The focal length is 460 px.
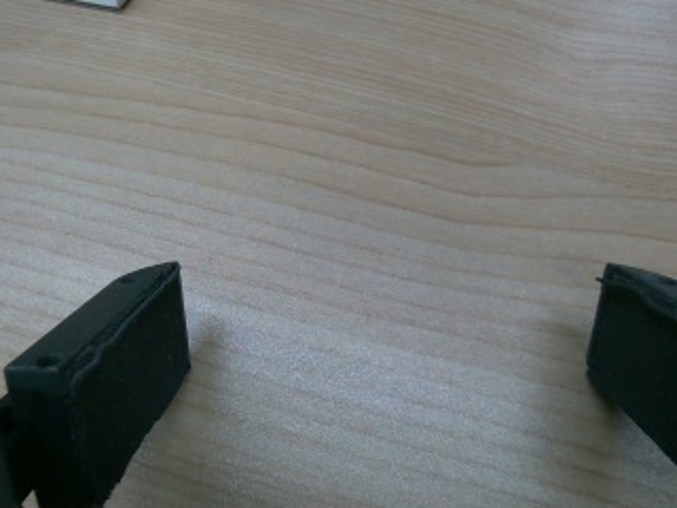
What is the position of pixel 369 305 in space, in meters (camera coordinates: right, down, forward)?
(0.007, 0.012, 0.108)

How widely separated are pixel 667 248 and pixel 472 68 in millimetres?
75

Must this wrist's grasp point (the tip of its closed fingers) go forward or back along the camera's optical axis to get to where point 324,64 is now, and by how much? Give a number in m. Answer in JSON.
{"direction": "forward", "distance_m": 0.031}

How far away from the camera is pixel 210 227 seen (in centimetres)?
11.9

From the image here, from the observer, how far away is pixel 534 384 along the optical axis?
10.0 centimetres

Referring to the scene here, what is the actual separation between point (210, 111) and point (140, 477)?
9.7cm

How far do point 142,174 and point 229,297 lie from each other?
0.04 metres

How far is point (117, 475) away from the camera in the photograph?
66 millimetres

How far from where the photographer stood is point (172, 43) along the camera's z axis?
0.489ft

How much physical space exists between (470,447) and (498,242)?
0.162 ft

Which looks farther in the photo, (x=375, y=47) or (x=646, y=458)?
(x=375, y=47)

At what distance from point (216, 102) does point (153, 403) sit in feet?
0.30

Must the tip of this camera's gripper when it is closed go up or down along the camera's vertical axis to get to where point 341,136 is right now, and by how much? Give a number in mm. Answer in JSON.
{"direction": "up", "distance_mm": 40}

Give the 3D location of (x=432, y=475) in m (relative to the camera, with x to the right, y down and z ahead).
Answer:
(0.019, 0.045, 0.092)

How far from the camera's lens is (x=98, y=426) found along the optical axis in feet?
0.20

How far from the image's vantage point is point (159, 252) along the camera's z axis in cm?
11.6

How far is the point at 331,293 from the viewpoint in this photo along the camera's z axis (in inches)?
4.33

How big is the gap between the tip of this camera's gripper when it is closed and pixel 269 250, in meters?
0.03

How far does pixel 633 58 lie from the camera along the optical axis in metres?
0.14

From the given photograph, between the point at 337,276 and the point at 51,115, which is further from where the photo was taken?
the point at 51,115

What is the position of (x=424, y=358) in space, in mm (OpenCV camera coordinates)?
(19, 23, 103)

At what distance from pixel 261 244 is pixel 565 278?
0.07 metres

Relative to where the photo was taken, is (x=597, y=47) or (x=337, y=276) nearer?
(x=337, y=276)

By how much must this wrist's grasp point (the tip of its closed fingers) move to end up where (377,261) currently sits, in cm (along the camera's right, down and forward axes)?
(-0.1, -0.5, 0.1)

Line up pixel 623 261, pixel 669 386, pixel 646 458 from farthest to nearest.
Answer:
pixel 623 261, pixel 646 458, pixel 669 386

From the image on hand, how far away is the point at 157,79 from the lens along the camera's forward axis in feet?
0.47

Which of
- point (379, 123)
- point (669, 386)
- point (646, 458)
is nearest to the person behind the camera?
point (669, 386)
